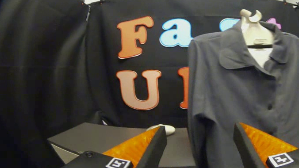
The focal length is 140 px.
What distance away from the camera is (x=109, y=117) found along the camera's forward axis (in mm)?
1186

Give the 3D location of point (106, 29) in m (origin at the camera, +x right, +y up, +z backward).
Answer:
(-0.394, 0.489, -1.115)

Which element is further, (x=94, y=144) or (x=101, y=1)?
(x=101, y=1)

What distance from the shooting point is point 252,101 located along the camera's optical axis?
0.993 ft

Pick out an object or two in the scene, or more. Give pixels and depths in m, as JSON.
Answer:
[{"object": "dark table", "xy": [91, 138], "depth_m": 0.540}, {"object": "dark grey buttoned jacket", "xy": [254, 98], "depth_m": 0.302}, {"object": "cream mannequin stand", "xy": [254, 28], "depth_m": 0.326}]

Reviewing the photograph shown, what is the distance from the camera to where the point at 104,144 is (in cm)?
49.2

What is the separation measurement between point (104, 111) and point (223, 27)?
1.235 metres

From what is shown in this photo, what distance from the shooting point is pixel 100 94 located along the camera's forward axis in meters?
1.163

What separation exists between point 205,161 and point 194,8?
1.135 m

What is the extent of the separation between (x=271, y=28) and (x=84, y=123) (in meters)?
0.960

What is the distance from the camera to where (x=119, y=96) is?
1129mm

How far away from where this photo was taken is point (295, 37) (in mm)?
280

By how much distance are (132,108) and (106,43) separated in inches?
23.93

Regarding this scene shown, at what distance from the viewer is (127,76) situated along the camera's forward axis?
1078 mm

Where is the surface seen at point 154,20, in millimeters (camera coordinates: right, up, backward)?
(9, 556, -1026)

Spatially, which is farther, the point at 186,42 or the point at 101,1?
the point at 101,1

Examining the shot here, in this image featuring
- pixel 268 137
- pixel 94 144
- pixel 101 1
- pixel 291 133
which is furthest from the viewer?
pixel 101 1

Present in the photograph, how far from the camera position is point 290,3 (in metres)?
0.689
